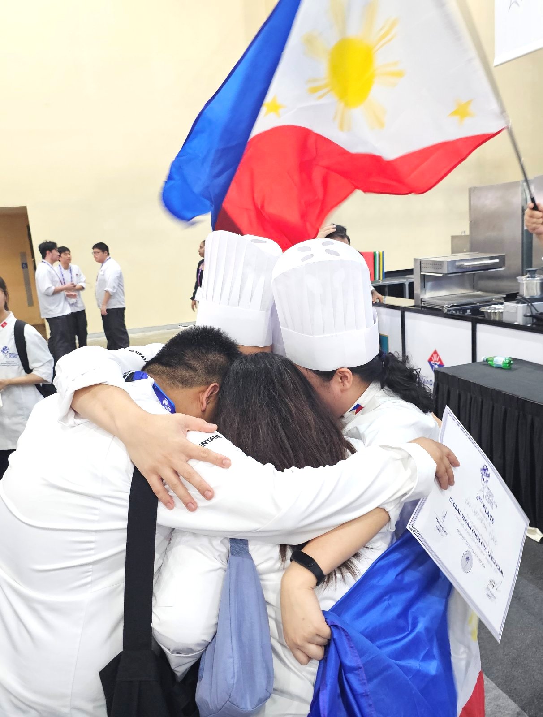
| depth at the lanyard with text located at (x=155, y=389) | 160 centimetres |
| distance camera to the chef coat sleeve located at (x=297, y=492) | 132 centimetres |
